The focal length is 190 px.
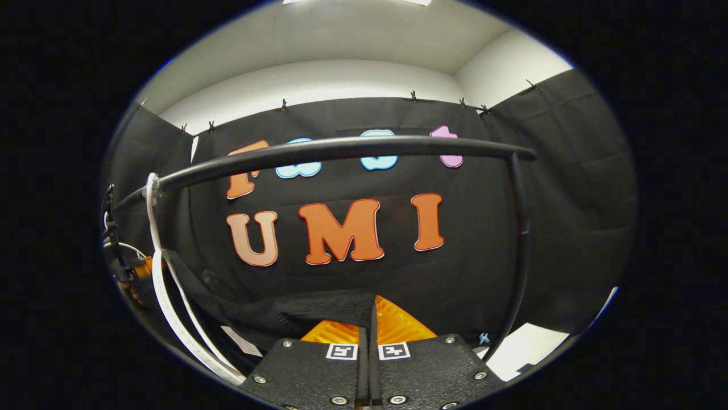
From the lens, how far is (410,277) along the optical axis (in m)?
0.825

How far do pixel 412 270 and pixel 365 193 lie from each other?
48.6cm

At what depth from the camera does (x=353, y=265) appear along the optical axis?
0.803m

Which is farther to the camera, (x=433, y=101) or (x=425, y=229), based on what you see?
(x=433, y=101)

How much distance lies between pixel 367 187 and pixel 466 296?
0.932 m

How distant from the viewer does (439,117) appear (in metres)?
1.016

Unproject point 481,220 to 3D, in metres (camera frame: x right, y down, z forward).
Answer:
(0.662, 0.072, 0.882)

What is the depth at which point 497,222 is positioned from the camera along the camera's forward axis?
2.921 feet

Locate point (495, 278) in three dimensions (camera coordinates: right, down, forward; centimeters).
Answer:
(83.0, 50.1, 86.1)

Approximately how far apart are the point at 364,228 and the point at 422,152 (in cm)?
68.0

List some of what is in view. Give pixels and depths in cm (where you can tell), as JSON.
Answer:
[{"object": "black rail", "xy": [341, 149], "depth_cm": 12.6}, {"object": "white hanger", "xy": [165, 296]}]

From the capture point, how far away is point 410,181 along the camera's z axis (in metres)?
0.856

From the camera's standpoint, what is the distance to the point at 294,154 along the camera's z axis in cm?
11.9

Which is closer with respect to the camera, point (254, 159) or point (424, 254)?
point (254, 159)

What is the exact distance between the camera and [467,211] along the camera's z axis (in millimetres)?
880

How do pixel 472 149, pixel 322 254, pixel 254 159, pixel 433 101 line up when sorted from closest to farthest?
pixel 254 159
pixel 472 149
pixel 322 254
pixel 433 101

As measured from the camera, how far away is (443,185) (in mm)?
882

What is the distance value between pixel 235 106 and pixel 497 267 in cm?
244.4
